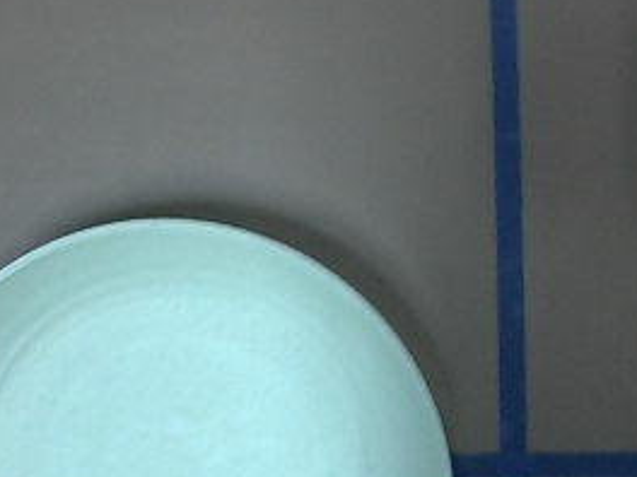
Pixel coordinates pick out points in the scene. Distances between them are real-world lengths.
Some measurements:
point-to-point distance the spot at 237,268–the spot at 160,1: 10 cm
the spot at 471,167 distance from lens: 41 cm
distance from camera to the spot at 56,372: 42 cm
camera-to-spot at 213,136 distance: 42 cm
